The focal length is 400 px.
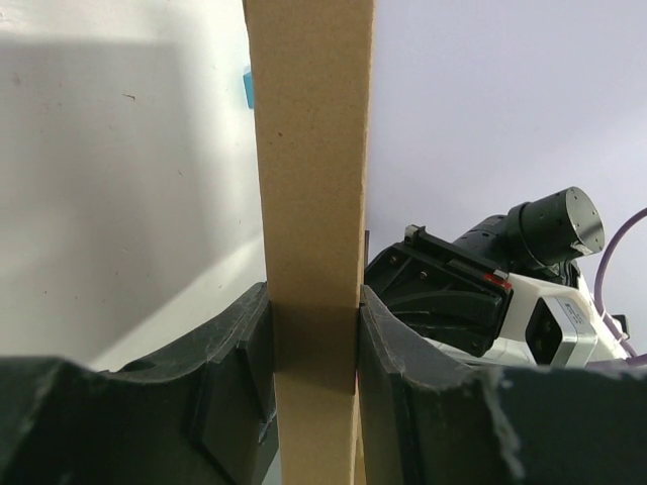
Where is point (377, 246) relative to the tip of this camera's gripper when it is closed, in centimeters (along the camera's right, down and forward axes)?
(11.8, -1.7, 75.8)

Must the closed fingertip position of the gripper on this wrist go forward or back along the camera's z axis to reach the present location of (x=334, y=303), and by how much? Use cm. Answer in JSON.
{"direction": "back", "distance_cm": 2.8}

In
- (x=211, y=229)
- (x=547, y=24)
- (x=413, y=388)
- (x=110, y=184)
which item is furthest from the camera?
(x=547, y=24)

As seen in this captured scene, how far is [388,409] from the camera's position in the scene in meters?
0.072

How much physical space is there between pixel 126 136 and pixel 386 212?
2.270ft

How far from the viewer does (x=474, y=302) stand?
0.929 feet

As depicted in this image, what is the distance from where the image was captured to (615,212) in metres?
0.738

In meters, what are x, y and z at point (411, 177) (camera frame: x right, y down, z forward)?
(0.176, -0.144, 0.828)

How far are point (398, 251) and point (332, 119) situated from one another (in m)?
0.238

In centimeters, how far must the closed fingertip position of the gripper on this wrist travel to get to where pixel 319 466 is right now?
7.0

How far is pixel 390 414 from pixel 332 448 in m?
0.091

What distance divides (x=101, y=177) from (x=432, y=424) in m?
0.220

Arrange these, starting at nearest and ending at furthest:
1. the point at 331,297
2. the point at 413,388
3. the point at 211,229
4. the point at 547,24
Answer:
the point at 413,388
the point at 331,297
the point at 211,229
the point at 547,24

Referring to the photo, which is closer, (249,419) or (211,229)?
(249,419)

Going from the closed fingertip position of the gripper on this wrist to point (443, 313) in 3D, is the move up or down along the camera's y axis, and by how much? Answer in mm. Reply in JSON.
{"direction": "down", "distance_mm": 35}

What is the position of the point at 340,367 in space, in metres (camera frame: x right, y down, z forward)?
(0.004, 0.040, 0.131)

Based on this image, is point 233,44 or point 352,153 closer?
point 352,153

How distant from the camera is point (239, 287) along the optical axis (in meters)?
0.375

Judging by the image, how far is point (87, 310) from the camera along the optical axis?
21.1 cm

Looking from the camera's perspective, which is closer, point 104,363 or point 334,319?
point 334,319

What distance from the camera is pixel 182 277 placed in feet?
0.948

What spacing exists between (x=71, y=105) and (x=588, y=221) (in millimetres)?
355

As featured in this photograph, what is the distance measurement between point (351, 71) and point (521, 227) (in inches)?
11.39

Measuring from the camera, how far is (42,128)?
0.588 ft

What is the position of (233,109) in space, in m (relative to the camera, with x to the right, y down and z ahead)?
(-0.080, -0.116, 0.333)

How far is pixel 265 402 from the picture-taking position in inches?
4.76

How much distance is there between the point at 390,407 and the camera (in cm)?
7.0
